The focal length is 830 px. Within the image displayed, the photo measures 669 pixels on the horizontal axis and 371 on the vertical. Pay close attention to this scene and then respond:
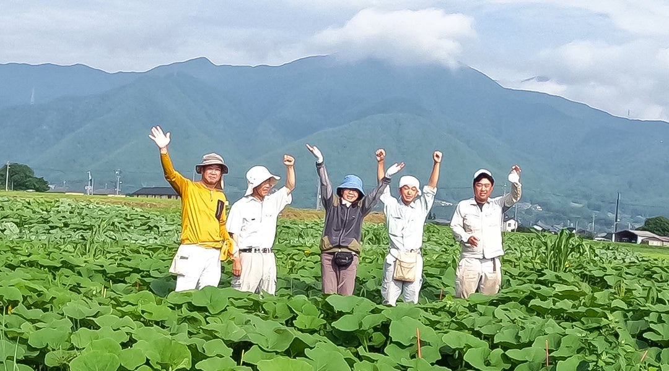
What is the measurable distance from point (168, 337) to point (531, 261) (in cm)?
652

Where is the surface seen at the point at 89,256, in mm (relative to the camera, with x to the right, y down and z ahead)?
(-2553, 739, 8656)

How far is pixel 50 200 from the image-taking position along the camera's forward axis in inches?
858

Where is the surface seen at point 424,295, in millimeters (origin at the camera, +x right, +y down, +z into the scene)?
(786, 971, 7297)

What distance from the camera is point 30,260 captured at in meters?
7.59

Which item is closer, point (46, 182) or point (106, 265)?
point (106, 265)

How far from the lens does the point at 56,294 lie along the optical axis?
209 inches

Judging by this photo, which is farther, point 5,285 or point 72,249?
point 72,249

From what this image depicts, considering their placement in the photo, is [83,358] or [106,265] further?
[106,265]

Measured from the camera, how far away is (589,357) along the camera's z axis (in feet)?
12.9

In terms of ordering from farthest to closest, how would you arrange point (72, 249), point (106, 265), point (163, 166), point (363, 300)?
point (72, 249) > point (106, 265) > point (163, 166) > point (363, 300)

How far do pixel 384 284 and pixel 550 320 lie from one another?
1.96 metres

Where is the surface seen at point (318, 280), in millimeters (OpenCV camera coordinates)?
(-147, 885, 7734)

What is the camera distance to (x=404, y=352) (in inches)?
169

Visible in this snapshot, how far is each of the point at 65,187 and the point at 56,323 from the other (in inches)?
3045

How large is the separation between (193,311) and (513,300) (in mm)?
2286

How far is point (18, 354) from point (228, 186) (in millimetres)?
62049

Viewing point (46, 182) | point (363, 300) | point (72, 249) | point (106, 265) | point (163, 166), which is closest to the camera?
point (363, 300)

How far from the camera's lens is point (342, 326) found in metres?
4.56

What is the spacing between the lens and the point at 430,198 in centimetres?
646

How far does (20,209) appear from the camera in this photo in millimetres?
16344

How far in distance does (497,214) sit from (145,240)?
743 cm

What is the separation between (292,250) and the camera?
1014cm
